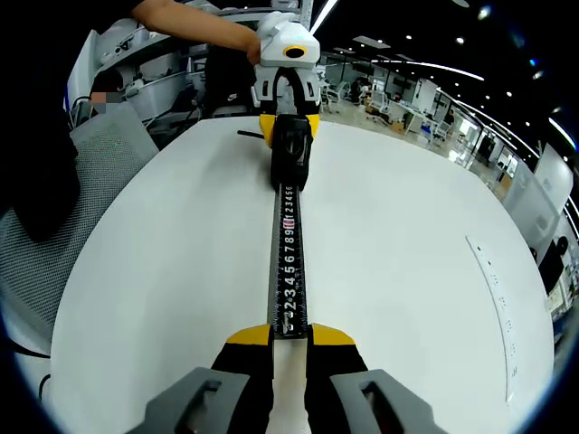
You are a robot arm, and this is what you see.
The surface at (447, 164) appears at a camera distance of 489 millimeters.
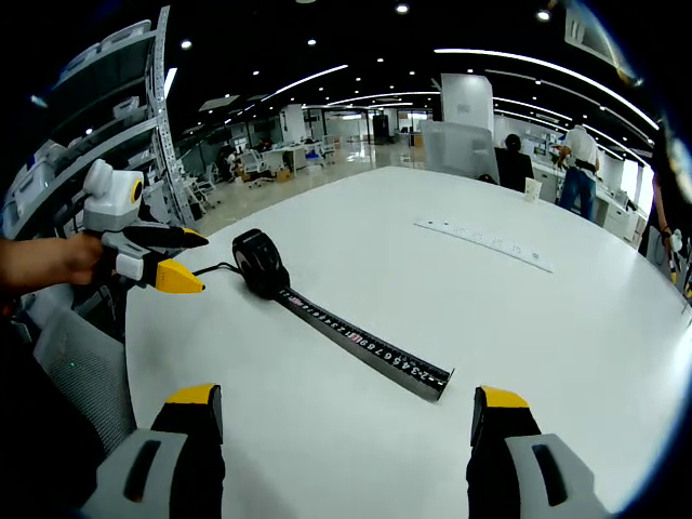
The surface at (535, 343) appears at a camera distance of 191 millimeters.
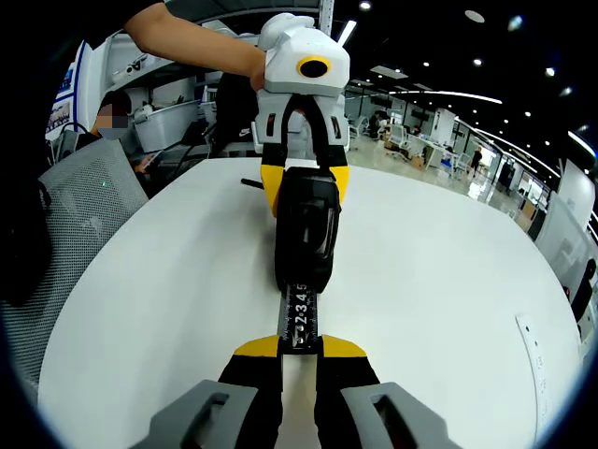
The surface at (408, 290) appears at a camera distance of 172 millimeters.
